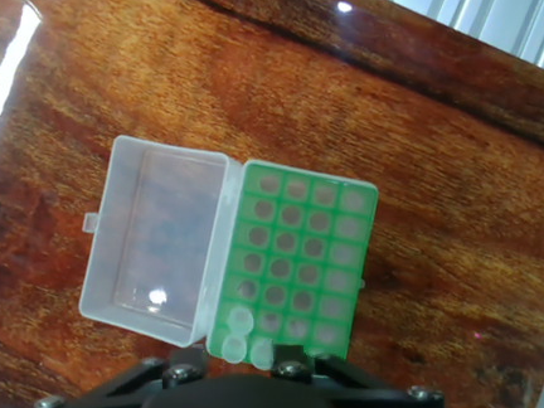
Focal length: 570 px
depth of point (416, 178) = 49.6 centimeters
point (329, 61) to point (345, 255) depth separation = 13.4 centimeters
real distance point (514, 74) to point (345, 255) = 26.0 centimeters
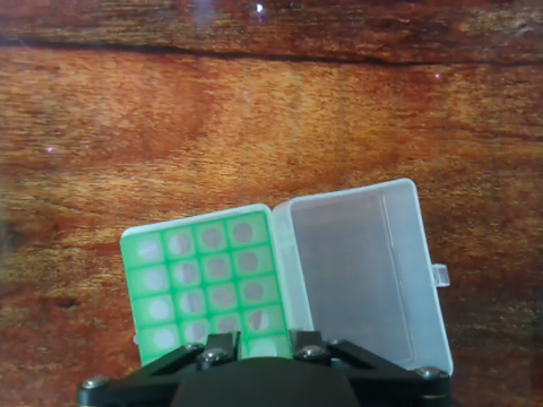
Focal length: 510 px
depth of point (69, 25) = 41.9 centimeters
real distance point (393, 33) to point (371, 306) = 22.2 centimeters
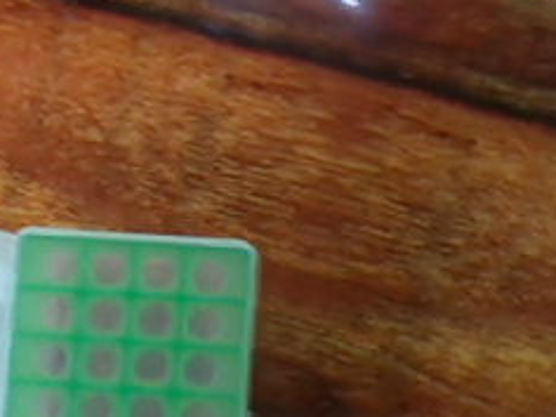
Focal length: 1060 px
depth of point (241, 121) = 52.0 centimeters
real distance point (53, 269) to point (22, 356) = 3.3 centimeters
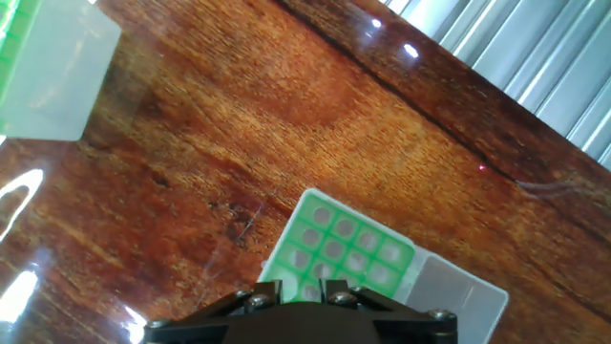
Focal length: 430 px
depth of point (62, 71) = 35.7 centimeters
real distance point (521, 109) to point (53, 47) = 42.3 centimeters
